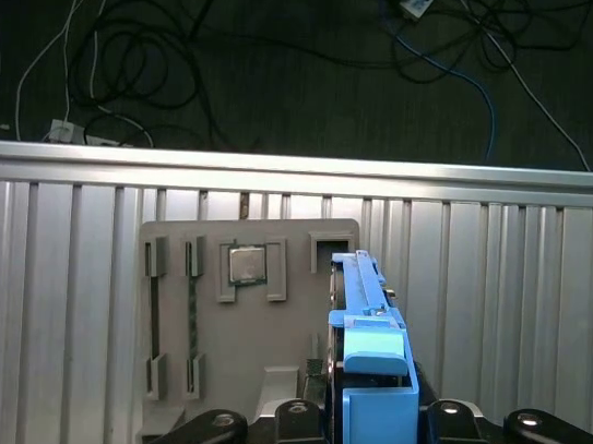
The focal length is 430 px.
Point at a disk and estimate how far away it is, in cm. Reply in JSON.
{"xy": [376, 382], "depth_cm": 11.9}
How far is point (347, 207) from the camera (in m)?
0.425
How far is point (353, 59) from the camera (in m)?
1.264
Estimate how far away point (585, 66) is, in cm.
130.7
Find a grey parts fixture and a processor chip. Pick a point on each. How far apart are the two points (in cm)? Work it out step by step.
Grey parts fixture: pixel (213, 306), depth ≈ 40.6 cm
Processor chip: pixel (247, 263), depth ≈ 40.1 cm
Offset across the image ≈ 5.2 cm
Depth offset = 40.6 − 40.1 = 0.5 cm
Distance = √(offset across the image² + depth offset²) = √(5.2² + 0.5²) = 5.2 cm
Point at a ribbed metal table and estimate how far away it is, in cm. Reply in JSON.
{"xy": [518, 273], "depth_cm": 43.6}
